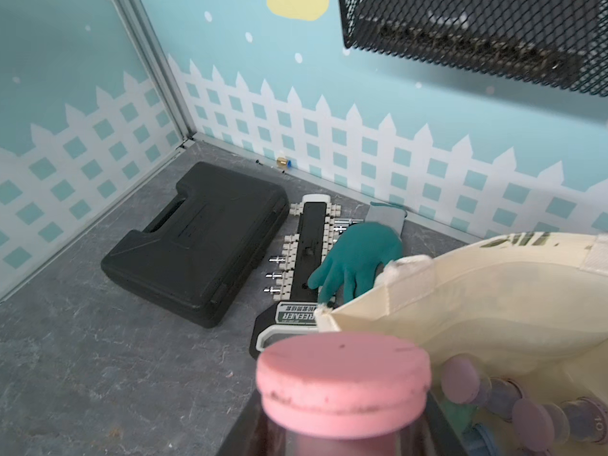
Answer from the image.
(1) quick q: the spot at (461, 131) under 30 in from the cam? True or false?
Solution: true
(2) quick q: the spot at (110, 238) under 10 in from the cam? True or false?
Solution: false
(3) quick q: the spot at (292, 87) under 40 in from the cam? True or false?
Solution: true
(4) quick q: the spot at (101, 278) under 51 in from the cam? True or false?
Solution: true
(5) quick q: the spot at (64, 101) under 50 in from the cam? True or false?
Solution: true
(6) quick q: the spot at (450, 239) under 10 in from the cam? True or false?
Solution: false
